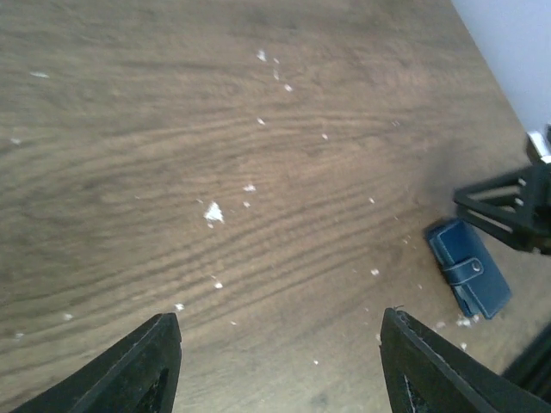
Q: What distance separates pixel (392,64) from the camera in mm?
A: 477 millimetres
Q: How much distance separates the camera from the card holder at (470,268) in mm?
A: 368 millimetres
Q: How far is pixel (30,126) from where the picture was taken in mm?
A: 236 millimetres
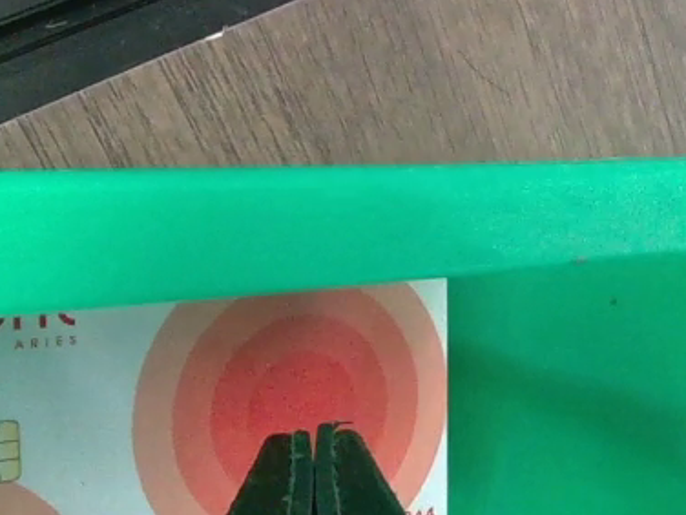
Q: What distance separates the green bin at (265,227) from the camera in mm?
A: 57 millimetres
Q: How much distance separates the camera from pixel (292,145) in mm?
A: 140 millimetres
Q: How far is pixel (657,210) from where the picture was taken in mm?
A: 73 millimetres
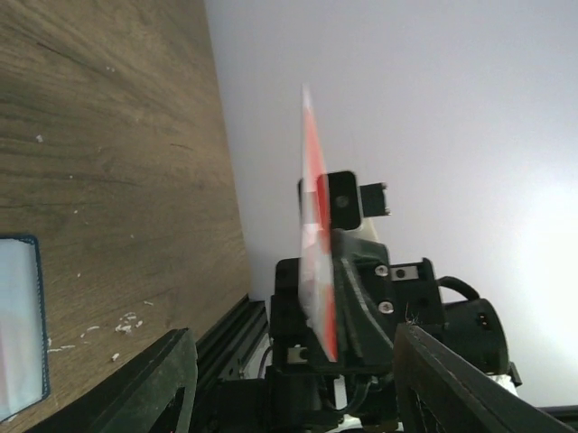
Q: What distance separates pixel (376,119) from the camera in mm?
A: 690 millimetres
Q: How much distance separates the camera from pixel (163,91) in mm?
A: 448 millimetres
Q: How far is pixel (140,394) from where the picture was taken in mm?
A: 63 millimetres
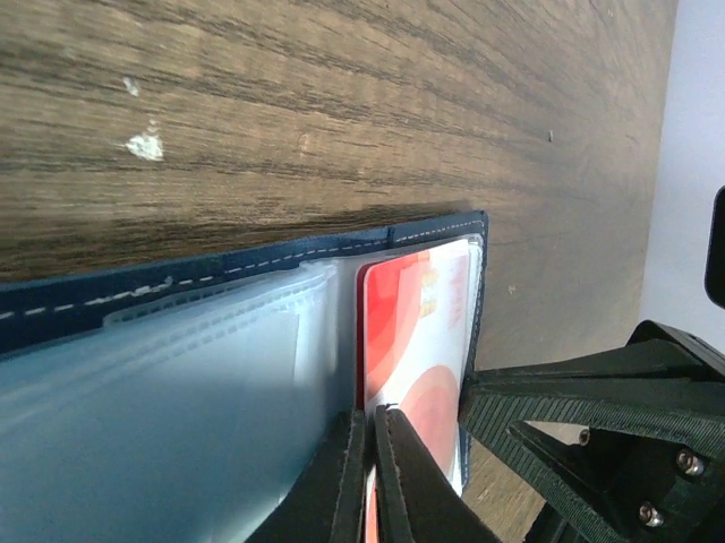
Q: What distance separates pixel (705,34) from the camera in mm?
A: 539 millimetres
Q: How much distance separates the camera from pixel (479,104) in mm?
A: 146 millimetres
Q: How far is pixel (168,28) from where the picture was taken in mm?
A: 64 millimetres
